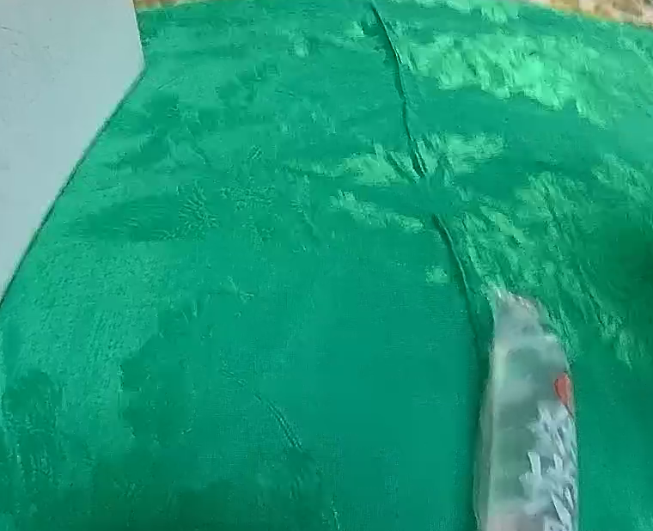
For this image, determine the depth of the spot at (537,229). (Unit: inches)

7.2in.

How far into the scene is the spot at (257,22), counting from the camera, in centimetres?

37.8cm.

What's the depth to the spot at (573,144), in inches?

9.2in.

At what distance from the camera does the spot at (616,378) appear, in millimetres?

133mm.

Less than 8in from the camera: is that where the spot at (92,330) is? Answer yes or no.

Yes.

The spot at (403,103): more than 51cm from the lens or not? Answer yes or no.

No.

